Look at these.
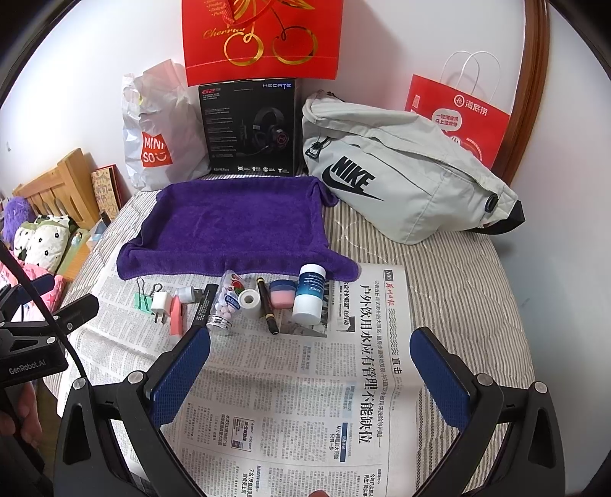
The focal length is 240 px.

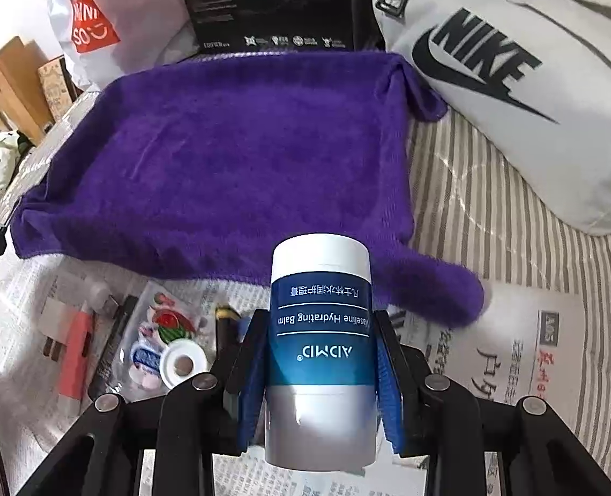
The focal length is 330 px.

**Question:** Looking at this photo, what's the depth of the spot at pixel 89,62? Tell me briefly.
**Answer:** About 32.6 centimeters from the camera.

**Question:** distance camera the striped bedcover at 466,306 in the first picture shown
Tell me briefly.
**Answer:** Close to 31.9 centimeters.

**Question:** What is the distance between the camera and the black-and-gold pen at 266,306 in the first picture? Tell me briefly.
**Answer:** About 29.1 centimeters from the camera.

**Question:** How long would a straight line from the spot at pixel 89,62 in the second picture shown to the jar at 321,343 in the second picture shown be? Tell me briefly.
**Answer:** About 47.1 centimeters.

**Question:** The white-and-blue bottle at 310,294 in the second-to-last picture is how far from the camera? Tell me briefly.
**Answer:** 29.1 centimeters or so.

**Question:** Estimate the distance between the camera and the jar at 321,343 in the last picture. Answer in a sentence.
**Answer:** The depth is 9.5 centimeters.

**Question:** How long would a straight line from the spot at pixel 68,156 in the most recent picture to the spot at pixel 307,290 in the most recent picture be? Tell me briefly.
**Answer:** Roughly 32.0 centimeters in a straight line.

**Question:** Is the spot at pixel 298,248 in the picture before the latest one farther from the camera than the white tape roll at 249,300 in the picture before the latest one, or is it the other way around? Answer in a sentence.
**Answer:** The spot at pixel 298,248 in the picture before the latest one lies farther out.

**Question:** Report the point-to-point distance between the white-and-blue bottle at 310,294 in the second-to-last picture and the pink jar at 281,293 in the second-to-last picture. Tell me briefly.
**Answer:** Just about 4.2 centimeters.

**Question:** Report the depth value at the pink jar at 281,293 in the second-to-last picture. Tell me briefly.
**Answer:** Around 30.8 centimeters.

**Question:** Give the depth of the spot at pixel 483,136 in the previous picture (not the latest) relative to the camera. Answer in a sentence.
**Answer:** The spot at pixel 483,136 in the previous picture (not the latest) sits about 36.1 centimeters away.

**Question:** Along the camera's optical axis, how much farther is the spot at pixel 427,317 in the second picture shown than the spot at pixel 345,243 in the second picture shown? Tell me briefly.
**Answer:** Something like 5.9 centimeters.

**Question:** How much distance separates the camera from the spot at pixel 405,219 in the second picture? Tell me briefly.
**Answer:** 17.1 centimeters.

